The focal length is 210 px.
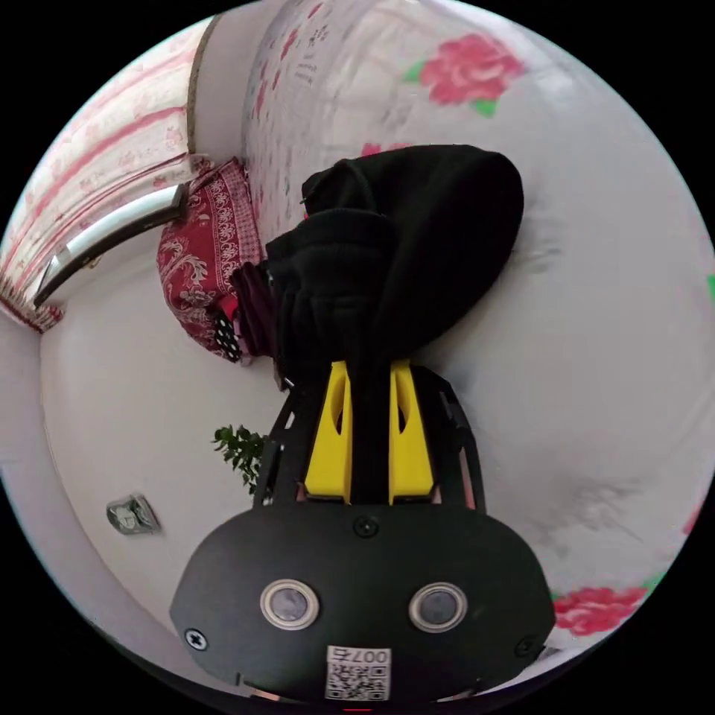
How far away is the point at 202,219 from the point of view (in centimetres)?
88.2

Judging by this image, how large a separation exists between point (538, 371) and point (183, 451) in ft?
5.825

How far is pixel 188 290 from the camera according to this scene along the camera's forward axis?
2.687ft

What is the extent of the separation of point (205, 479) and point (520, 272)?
5.817ft

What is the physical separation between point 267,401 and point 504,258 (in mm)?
1505

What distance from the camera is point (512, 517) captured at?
0.383 feet

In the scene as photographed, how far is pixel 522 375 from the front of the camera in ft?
0.330

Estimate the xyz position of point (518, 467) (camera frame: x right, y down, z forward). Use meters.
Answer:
(0.114, 0.072, 0.111)

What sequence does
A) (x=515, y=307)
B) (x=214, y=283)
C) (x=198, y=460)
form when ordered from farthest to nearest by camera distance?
(x=198, y=460) → (x=214, y=283) → (x=515, y=307)

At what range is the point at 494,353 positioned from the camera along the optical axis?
0.115 meters

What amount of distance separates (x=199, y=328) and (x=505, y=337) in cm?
146.2

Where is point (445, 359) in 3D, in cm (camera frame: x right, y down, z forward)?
(6.9, -0.4, 15.4)

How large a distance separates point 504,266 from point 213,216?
1485mm

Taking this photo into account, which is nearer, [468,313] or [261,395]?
[468,313]

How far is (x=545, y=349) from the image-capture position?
0.084 m

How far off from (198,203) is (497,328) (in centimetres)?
167.4

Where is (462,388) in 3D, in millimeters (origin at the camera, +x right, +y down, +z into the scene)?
(80, 18, 145)

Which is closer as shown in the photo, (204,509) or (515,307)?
(515,307)

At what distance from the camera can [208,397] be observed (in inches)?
49.34

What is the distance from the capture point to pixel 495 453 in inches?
5.07

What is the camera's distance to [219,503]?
1.123 meters

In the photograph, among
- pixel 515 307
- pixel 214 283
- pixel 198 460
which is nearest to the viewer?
pixel 515 307

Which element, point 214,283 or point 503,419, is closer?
point 503,419
